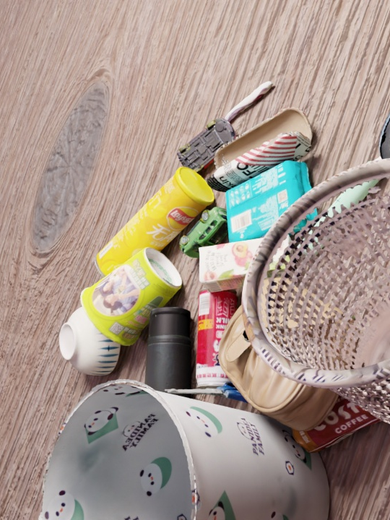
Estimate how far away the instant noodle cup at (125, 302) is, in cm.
99.6
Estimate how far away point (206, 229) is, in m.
0.947
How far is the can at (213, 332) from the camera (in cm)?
89.7
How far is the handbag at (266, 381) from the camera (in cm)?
77.1
